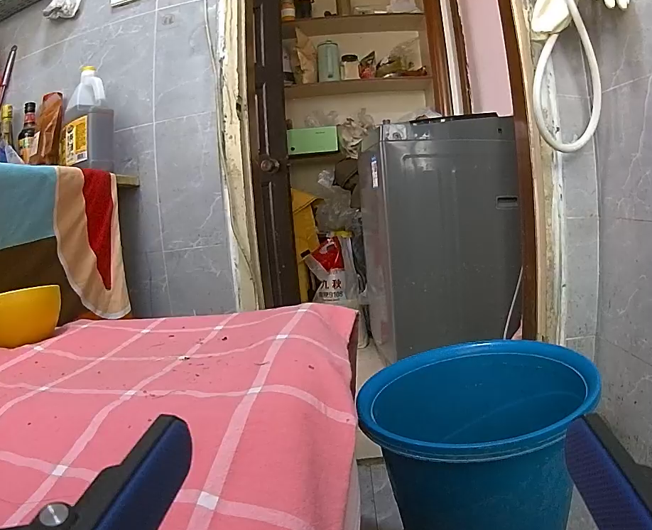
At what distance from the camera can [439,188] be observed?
4.187 feet

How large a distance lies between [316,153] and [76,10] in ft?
4.275

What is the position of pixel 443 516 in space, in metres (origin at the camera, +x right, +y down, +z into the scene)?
(0.110, 0.244, 0.361)

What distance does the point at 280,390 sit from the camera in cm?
28.5

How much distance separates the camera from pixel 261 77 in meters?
1.689

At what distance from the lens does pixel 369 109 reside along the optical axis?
2.169 meters

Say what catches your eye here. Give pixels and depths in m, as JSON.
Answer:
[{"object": "blue bucket", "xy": [481, 470], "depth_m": 0.320}]

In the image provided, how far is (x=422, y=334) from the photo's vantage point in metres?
1.334

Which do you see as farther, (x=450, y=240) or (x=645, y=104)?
(x=450, y=240)

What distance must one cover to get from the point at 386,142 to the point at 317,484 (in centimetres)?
115.1

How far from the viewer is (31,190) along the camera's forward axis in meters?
0.538

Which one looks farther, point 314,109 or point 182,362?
point 314,109

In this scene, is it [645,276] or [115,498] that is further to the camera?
[645,276]

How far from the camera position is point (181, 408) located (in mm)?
271

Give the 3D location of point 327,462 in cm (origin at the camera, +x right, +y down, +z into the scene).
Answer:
(-0.1, 11.9, 24.6)

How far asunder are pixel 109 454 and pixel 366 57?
2.266 metres

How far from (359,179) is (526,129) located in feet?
2.862

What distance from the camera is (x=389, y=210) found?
1278 mm
